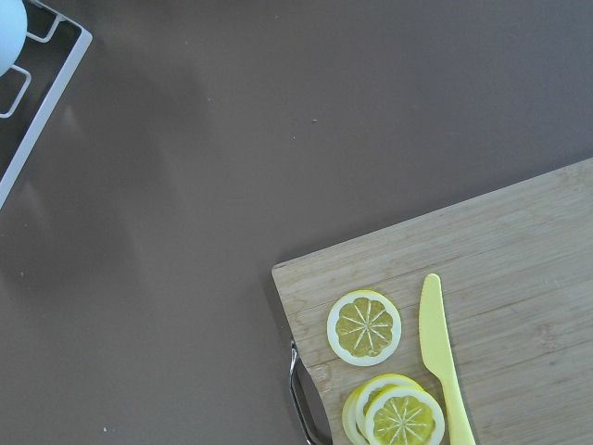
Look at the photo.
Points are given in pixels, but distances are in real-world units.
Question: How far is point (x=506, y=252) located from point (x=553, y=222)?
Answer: 4.2 cm

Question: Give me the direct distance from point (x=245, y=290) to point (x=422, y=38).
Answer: 25.4 cm

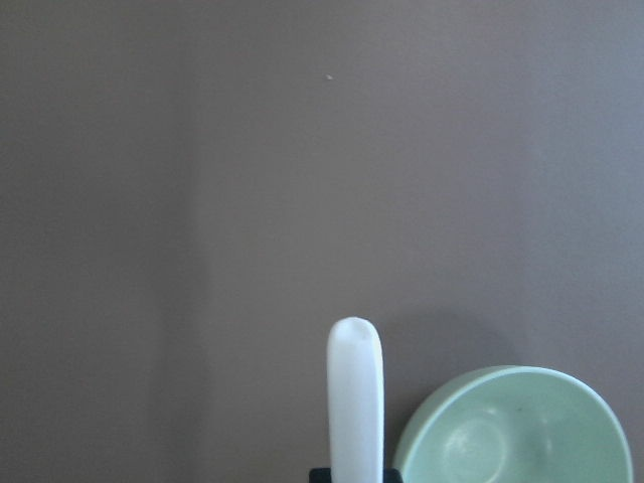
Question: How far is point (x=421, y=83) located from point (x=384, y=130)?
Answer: 4.0 cm

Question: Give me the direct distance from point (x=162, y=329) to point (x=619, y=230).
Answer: 30.9 cm

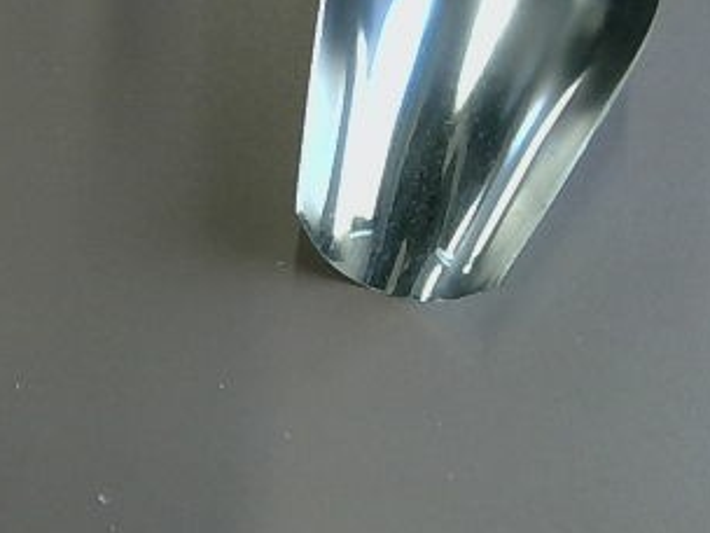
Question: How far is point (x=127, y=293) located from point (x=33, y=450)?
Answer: 5.9 cm

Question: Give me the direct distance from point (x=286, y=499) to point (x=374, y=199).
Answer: 9.9 cm

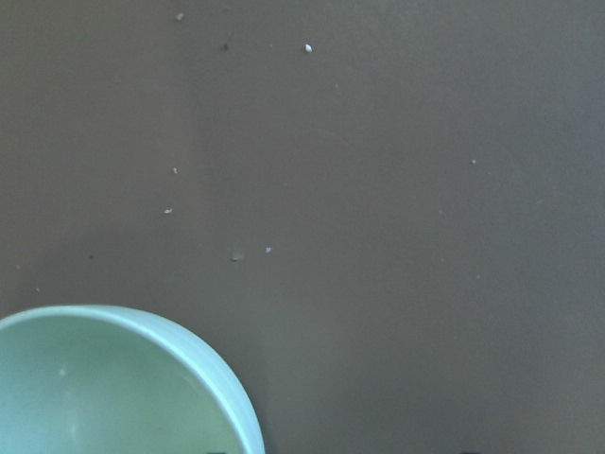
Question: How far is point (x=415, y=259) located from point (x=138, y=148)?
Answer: 13.6 cm

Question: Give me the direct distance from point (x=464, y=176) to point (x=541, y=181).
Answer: 2.9 cm

